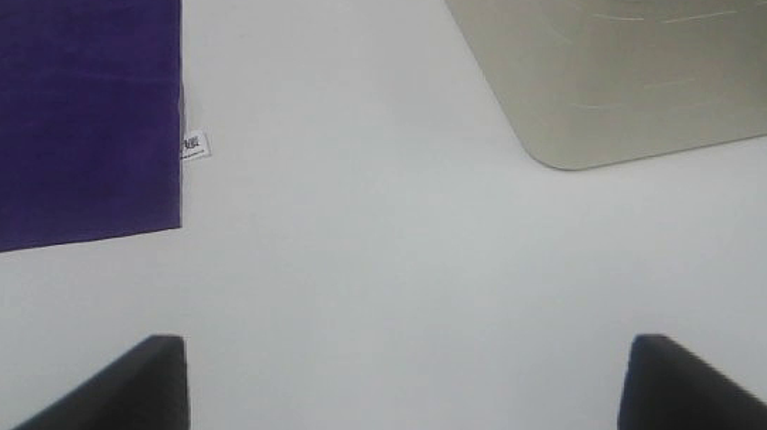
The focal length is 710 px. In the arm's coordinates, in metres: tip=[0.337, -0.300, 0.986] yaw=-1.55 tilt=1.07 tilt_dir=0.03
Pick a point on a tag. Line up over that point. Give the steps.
Tag: pixel (197, 143)
Where the gripper would land: below the image
Offset right in the image: about -0.135 m
Offset up in the image: about 0.284 m
Image right, in the arm's axes = (cos(yaw), sin(yaw)) = (cos(-1.55), sin(-1.55)) = (0.021, -1.000)
Image up, in the arm's axes = (-sin(yaw), cos(yaw)) = (1.000, 0.021)
Move = offset right * image right + offset up * image up = -0.135 * (0.021, -1.000) + 0.284 * (1.000, 0.021) = (0.281, 0.141) m
Goal = tip + move = (0.337, -0.300) + (0.281, 0.141) = (0.618, -0.159) m
Length of the move = sqrt(0.281^2 + 0.141^2) = 0.314 m
Lined up to begin with (within 0.02 m)? 0.314 >= 0.02, so no
